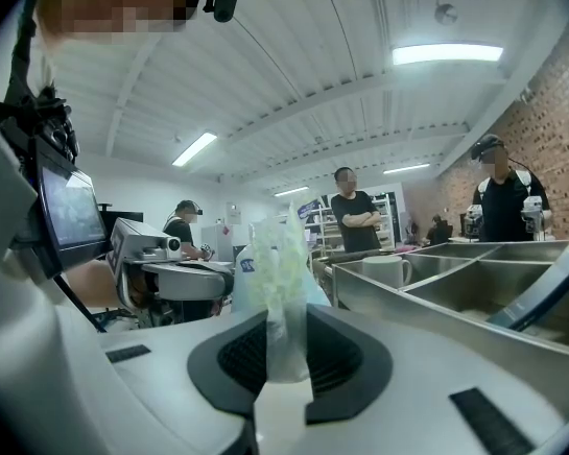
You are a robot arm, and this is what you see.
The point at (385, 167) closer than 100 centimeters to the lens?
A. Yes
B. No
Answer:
B. No
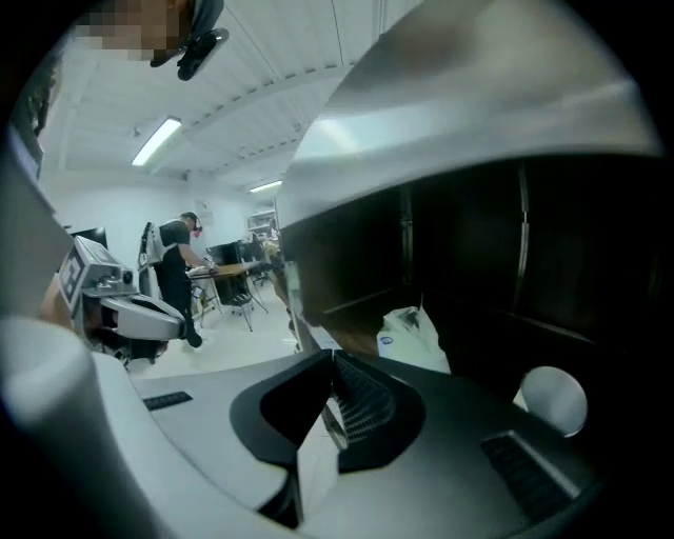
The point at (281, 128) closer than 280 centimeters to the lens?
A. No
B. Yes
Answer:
B. Yes
